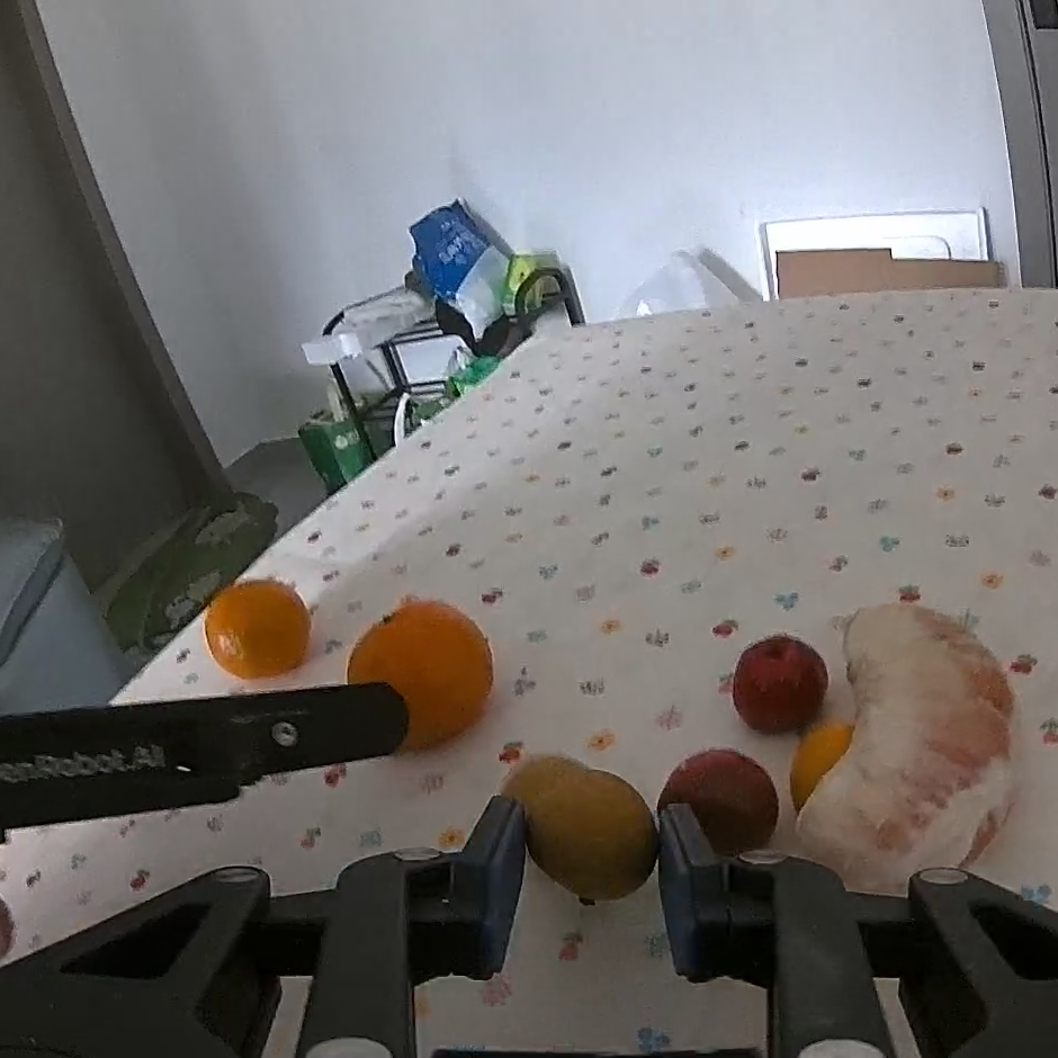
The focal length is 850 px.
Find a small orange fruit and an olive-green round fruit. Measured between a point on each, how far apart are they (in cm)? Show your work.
Small orange fruit: pixel (426, 648), depth ≈ 23.3 cm
Olive-green round fruit: pixel (588, 821), depth ≈ 12.9 cm
Difference across the image ≈ 5.2 cm
Depth difference = 23.3 − 12.9 = 10.4 cm
Distance = √(difference across the image² + depth difference²) = √(5.2² + 10.4²) = 11.6 cm
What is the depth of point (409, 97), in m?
1.684
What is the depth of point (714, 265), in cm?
167.4
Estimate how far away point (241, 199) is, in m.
2.050
